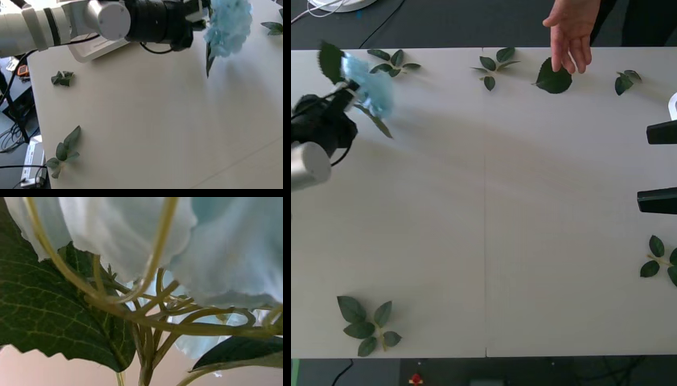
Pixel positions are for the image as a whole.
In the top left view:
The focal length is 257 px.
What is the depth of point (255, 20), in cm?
67.2
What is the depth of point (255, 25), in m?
0.662
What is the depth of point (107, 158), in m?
0.578
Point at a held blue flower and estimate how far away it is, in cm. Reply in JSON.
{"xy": [229, 17], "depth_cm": 51.0}
